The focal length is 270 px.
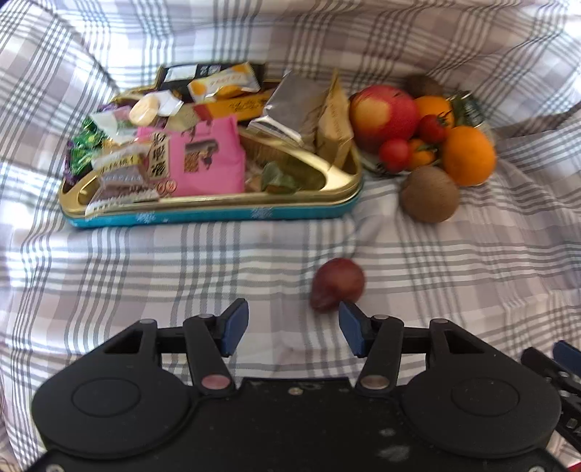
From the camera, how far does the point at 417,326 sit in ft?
0.65

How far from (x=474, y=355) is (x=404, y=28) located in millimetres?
361

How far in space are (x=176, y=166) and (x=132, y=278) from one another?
99mm

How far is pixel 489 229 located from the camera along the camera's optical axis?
261 millimetres

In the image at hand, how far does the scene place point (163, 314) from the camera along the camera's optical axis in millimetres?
177

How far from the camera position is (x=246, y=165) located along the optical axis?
0.22m

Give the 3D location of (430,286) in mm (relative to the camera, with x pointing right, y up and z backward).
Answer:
(118, -42, -217)

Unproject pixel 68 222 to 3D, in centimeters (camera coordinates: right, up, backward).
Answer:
(-22.8, 1.6, -19.7)

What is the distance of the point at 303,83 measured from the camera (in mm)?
271

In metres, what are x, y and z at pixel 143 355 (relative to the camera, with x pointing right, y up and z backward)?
(-0.046, -0.035, -0.066)

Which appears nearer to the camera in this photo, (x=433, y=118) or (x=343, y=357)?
(x=343, y=357)

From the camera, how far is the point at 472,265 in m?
0.23

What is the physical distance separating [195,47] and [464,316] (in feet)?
1.41

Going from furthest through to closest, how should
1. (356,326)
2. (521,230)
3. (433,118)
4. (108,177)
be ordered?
(521,230) > (433,118) > (108,177) > (356,326)

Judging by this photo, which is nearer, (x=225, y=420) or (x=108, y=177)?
(x=225, y=420)

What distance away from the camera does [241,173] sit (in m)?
0.21

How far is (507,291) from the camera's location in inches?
8.66

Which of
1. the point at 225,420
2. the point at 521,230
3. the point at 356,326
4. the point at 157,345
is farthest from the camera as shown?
the point at 521,230

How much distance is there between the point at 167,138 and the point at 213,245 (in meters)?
0.10

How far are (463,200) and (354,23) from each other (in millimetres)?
255

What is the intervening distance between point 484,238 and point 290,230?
21.9cm

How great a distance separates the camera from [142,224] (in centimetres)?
20.6

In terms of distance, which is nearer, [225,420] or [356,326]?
[225,420]
